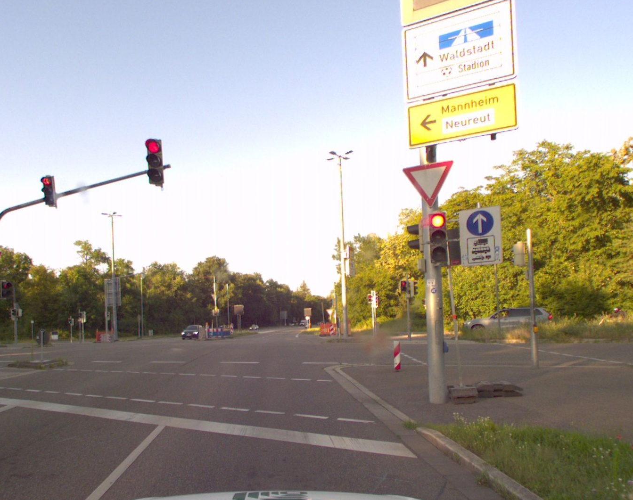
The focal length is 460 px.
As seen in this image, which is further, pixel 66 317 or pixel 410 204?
pixel 66 317

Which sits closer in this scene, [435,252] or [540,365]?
[435,252]

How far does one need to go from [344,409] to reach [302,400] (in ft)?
3.40

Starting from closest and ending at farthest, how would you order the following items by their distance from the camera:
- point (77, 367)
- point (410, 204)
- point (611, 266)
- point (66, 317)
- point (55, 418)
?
point (55, 418) → point (410, 204) → point (77, 367) → point (611, 266) → point (66, 317)

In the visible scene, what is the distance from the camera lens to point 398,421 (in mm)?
6470

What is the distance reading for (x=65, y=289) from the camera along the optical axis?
2874 inches

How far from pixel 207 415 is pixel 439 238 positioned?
4.76m

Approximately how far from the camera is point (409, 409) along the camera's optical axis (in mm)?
7404

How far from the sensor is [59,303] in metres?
63.9

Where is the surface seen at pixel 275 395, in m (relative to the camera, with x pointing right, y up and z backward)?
(-0.84, -2.83, -8.70)

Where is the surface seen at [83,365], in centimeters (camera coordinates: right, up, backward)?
(-899, -432, -1620)

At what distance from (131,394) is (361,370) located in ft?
20.4

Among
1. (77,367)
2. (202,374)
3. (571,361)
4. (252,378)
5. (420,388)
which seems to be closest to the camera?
(420,388)

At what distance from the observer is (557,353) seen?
15.6 meters

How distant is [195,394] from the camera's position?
8762 mm

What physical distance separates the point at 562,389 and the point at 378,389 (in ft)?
10.6

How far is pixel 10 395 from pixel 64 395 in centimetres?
134

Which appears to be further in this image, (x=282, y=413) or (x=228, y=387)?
(x=228, y=387)

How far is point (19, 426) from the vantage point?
6.13m

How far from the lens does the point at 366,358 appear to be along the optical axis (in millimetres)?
15743

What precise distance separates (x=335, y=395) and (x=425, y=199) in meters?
3.86

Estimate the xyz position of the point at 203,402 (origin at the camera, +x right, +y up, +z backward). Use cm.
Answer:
(-211, -277, -797)

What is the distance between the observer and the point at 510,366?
12.5 meters
